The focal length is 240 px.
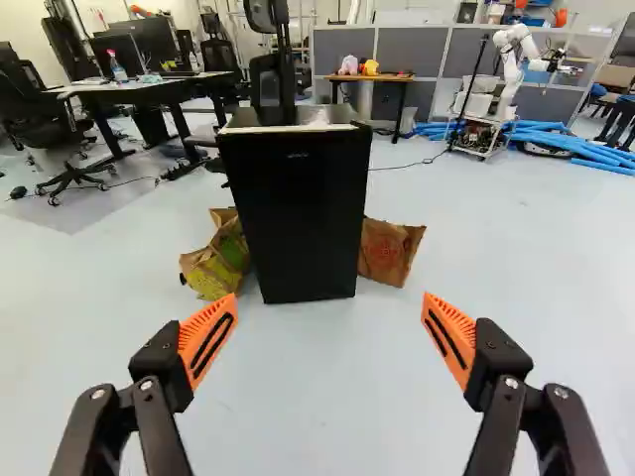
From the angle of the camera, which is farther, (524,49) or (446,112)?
(446,112)

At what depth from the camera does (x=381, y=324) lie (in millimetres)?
1097

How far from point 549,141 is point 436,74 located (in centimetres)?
152.1

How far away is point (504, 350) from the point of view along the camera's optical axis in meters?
0.123

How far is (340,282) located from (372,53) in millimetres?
3217

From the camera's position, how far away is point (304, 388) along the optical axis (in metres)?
0.897

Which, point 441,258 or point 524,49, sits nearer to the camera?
point 441,258

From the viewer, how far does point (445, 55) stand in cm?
275.2

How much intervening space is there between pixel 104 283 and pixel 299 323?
1.137 metres

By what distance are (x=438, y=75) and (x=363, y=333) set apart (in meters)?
3.352

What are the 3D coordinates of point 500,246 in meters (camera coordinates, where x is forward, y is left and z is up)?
(1.505, -1.106, 0.014)

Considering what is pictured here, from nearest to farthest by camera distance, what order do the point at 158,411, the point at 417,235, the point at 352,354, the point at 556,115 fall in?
the point at 158,411 < the point at 352,354 < the point at 417,235 < the point at 556,115

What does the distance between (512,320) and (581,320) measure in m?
0.346

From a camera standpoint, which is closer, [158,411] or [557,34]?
[158,411]

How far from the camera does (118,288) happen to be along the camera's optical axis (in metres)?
1.270

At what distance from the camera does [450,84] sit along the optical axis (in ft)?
9.611

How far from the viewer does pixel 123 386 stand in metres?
0.897

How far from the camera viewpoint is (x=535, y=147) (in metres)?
2.678

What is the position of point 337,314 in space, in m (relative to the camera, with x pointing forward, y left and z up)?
(1.141, -0.050, -0.320)

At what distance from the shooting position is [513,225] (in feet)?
5.499

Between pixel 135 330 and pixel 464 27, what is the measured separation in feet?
13.082

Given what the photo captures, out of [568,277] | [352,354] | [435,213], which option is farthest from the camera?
[435,213]

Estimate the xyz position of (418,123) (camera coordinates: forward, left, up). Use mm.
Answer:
(3225, -1241, 1715)
